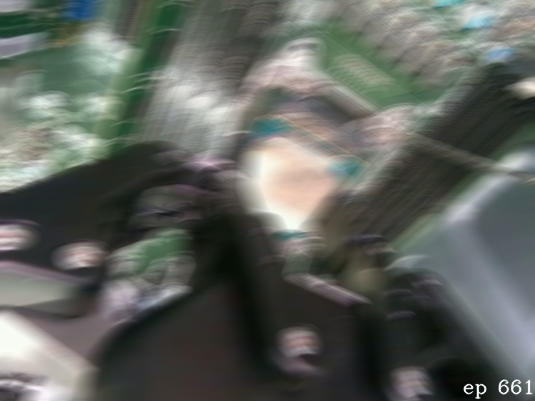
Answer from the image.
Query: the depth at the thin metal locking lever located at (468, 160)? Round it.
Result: The distance between the lens and the thin metal locking lever located at (468, 160) is 0.12 m.
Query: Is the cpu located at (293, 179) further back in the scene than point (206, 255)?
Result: yes
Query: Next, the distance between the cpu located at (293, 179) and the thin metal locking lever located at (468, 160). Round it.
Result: distance from the cpu located at (293, 179) to the thin metal locking lever located at (468, 160) is roughly 0.07 m
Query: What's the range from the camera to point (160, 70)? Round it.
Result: The depth at point (160, 70) is 0.14 m.
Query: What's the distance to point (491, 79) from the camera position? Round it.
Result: From the lens, point (491, 79) is about 0.14 m away.
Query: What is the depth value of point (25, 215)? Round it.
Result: Point (25, 215) has a depth from the camera of 0.06 m.
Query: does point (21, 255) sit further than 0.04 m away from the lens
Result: yes
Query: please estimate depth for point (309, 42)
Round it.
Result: The camera is separated from point (309, 42) by 0.14 m.
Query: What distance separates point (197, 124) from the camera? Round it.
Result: The depth at point (197, 124) is 0.16 m.
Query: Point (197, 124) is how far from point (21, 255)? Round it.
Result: The distance of point (21, 255) from point (197, 124) is about 0.12 m.
